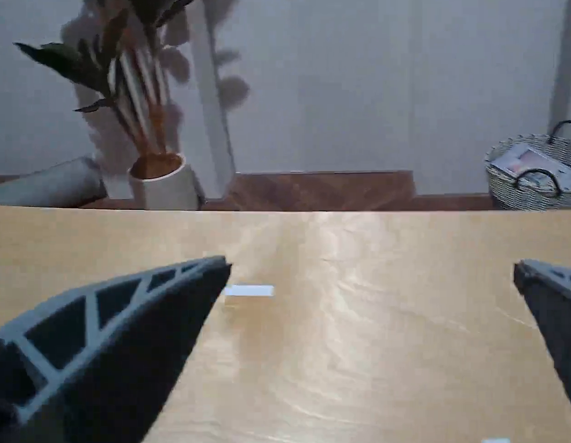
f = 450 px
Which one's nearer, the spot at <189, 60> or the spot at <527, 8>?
the spot at <527, 8>
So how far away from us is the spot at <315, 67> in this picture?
1.69 m
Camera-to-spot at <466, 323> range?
0.31 m
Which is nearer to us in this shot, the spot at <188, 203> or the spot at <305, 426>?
the spot at <305, 426>
